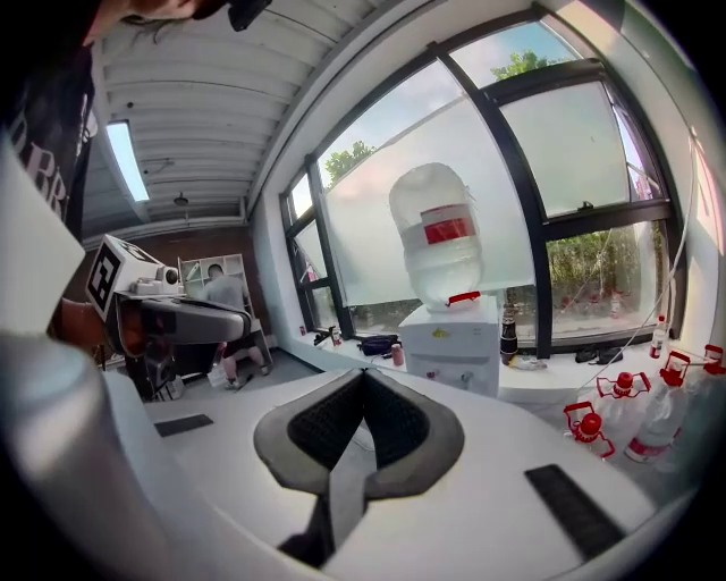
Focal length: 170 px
Is the dispenser further away from the camera than the spot at pixel (435, 317)? Answer 'n/a' if you can't see it.
no
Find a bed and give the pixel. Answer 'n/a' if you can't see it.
n/a
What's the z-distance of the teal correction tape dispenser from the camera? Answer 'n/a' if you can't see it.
n/a
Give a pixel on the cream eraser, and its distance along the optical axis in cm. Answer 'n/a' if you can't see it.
n/a
